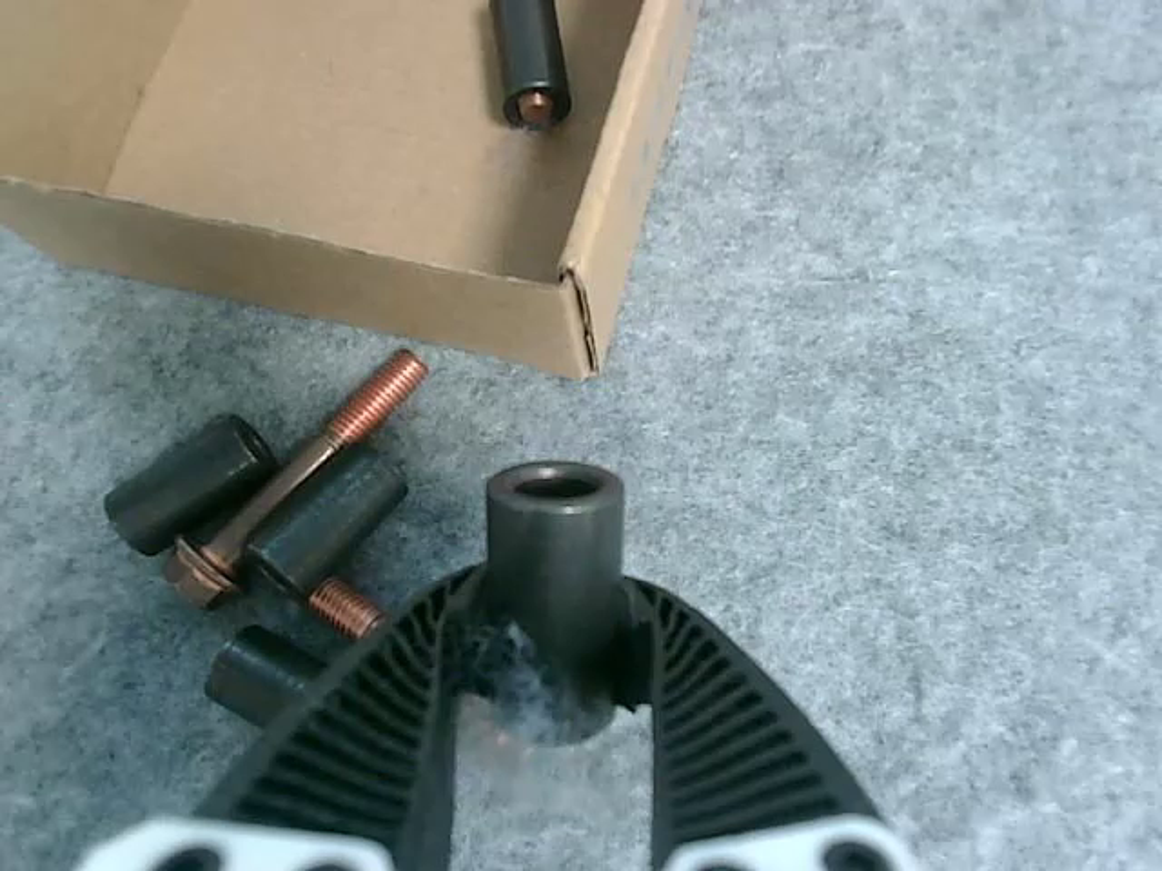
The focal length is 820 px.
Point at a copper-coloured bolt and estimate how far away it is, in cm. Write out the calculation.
Location: (204, 570)
Opposite edges: (180, 592), (415, 357)
Apparent span = √((415 - 180)² + (592 - 357)²) = 332 px
Actual span ≈ 7.3 cm
Distance from the camera = focal length × actual span / apparent span = 820 × 7.3 / 332 = 18.0 cm
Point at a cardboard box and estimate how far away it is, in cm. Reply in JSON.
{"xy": [296, 155], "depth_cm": 22.1}
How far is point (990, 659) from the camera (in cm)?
17.9
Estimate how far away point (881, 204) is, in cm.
21.0
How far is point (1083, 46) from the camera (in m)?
0.221
